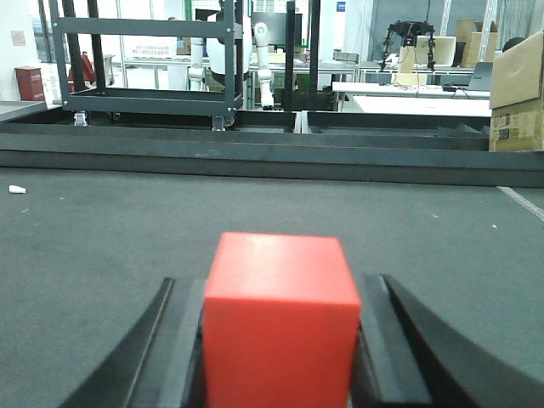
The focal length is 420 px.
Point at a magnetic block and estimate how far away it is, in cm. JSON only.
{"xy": [280, 320], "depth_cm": 8.8}
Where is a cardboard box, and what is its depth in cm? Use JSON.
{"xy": [517, 94], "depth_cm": 95.0}
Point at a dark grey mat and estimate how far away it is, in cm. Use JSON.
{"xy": [128, 230], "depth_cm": 69.1}
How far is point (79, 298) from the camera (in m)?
0.520
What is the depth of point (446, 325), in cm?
8.9
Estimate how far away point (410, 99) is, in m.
2.315
